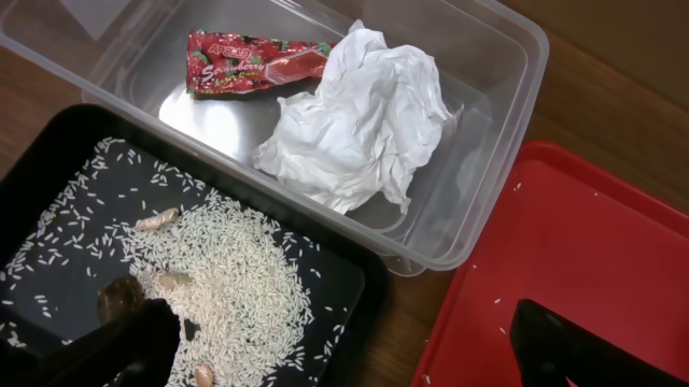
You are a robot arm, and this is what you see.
**Judging from the image, how far is pixel (89, 235) from the red wrapper seen at (253, 62)? Round it. Spell it out.**
nineteen centimetres

**How far is pixel (89, 235) from me, looking through this camera? Round it. Spell it out.**
twenty-seven centimetres

**Give the depth of the white napkin seen at (355, 118) relative to the camera. Round it. Spell it out.**
twenty-seven centimetres

**What distance is the black tray seen at (361, 290) from the camera at? Round it. Spell it out.**
twenty-nine centimetres

**Is the separation between the red wrapper seen at (253, 62) and the camera under 70 centimetres?**
yep

**Quick sanity check: pixel (243, 71) more than 14 centimetres out from the camera?**
yep

**What's the depth to pixel (338, 352)? Round it. Spell it out.**
twenty-seven centimetres

**I'd like the distance from the camera to pixel (122, 173). Round it. Spell it out.**
twenty-eight centimetres

